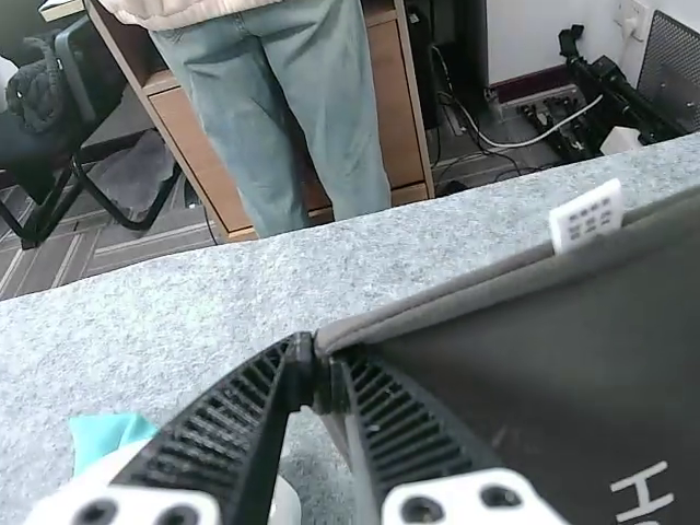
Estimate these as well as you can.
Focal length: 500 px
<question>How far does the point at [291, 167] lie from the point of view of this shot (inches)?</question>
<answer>38.4 inches.</answer>
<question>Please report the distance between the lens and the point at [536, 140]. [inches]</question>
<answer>55.7 inches.</answer>
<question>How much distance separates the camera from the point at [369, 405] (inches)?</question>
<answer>3.9 inches.</answer>
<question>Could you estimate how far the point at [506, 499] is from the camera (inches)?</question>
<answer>2.9 inches.</answer>
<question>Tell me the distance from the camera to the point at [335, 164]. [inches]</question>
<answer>35.8 inches.</answer>
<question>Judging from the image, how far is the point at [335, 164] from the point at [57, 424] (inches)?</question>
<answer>26.4 inches.</answer>
